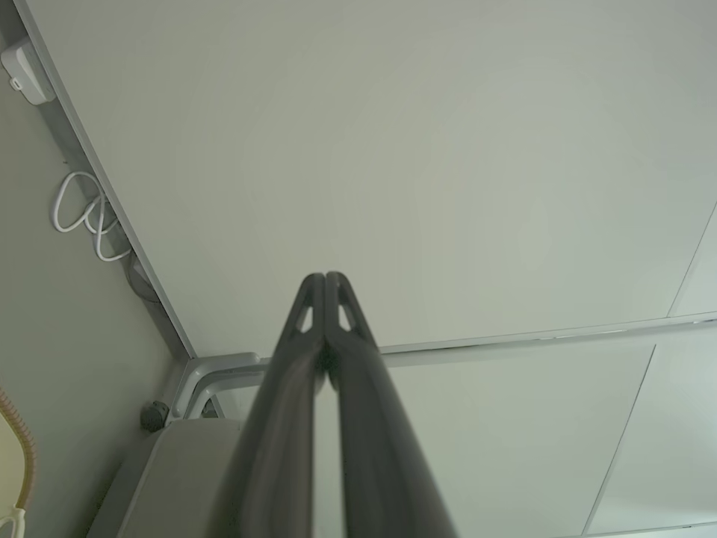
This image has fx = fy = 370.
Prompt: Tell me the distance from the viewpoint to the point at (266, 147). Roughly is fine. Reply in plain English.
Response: In camera coordinates, the point at (266, 147) has a depth of 64 centimetres.

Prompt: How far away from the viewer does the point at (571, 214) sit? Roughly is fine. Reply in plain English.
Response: The point at (571, 214) is at a depth of 74 centimetres.

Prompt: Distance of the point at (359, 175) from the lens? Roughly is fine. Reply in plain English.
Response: The distance from the camera to the point at (359, 175) comes out to 68 centimetres.

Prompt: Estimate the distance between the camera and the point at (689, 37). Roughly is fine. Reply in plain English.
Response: In camera coordinates, the point at (689, 37) has a depth of 57 centimetres.

